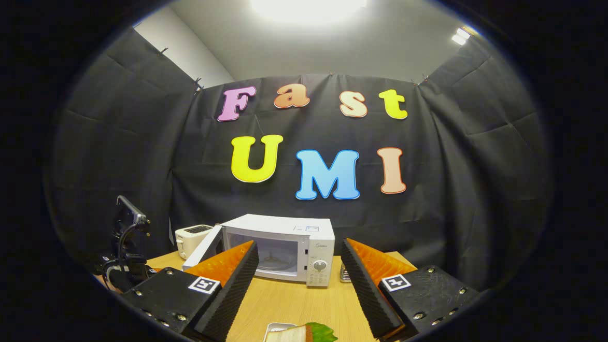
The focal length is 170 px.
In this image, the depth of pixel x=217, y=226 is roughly 0.523 m.
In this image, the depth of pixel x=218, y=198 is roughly 0.913 m.
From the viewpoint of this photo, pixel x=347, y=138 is 0.933 m away.
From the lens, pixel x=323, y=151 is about 0.927 m away.
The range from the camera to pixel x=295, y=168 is 0.919 m.
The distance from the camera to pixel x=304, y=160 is 0.923 m.
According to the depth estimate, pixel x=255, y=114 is 0.995 m from the camera.
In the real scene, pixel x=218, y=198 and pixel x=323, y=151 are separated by 0.708 m, point to point.
